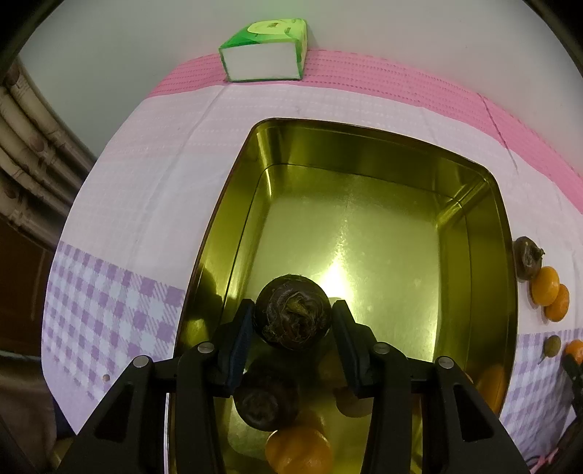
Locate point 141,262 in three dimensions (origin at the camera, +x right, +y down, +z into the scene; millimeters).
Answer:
(-117, 12, 145)

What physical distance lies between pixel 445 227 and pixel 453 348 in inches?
3.54

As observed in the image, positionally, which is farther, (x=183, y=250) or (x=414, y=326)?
(x=183, y=250)

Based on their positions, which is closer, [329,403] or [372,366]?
[372,366]

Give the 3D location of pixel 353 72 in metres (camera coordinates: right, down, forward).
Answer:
(0.082, -0.234, 0.225)

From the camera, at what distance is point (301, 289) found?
111 mm

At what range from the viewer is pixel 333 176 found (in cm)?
16.1

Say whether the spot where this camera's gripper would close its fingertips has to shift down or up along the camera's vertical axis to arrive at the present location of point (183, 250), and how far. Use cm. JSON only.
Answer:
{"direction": "up", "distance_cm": 3.2}

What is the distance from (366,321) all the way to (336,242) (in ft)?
0.178

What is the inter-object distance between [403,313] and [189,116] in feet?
0.913

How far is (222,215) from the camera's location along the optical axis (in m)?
0.108

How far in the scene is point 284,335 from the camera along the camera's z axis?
0.338 ft

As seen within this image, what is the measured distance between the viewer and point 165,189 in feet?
0.548

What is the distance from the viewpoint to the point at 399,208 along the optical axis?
0.490ft

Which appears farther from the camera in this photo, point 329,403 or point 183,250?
point 183,250

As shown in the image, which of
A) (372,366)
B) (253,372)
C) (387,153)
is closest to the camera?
(372,366)

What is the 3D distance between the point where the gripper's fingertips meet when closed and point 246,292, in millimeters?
29

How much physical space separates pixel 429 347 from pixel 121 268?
23.7 centimetres

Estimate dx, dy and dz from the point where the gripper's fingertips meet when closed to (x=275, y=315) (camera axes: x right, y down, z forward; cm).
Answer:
(-0.8, -0.2, -2.6)

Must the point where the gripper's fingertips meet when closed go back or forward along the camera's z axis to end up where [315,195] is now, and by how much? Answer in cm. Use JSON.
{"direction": "forward", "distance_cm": 2.5}

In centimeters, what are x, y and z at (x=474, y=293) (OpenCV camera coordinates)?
(13.3, 3.4, 12.1)

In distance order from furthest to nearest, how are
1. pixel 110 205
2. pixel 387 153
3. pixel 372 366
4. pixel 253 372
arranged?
1. pixel 110 205
2. pixel 387 153
3. pixel 253 372
4. pixel 372 366

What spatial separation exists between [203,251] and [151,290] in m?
0.081

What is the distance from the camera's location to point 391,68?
23.0 centimetres

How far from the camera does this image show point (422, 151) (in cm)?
11.8

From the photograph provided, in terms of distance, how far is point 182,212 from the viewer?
0.157 m

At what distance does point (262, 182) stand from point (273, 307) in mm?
93
